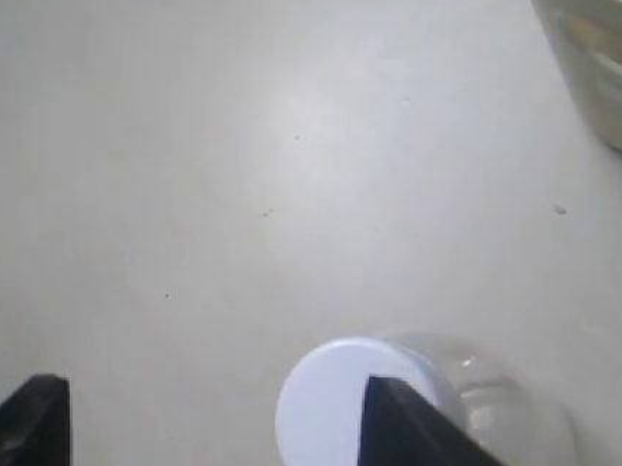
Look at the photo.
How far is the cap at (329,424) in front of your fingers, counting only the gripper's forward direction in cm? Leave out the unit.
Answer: 2.9
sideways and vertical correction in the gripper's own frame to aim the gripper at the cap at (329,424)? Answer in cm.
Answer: right: 2.4 / down: 2.1
